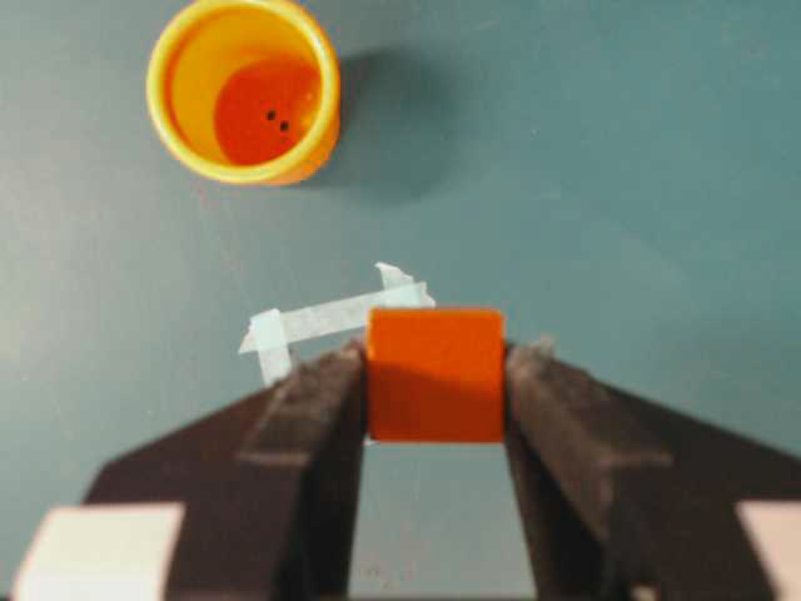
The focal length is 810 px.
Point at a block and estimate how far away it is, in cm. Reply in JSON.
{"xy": [434, 373], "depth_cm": 13.6}
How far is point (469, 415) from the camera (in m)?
0.136
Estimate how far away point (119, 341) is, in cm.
26.8
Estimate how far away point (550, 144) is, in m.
0.257
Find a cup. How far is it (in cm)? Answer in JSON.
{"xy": [244, 92], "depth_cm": 25.2}
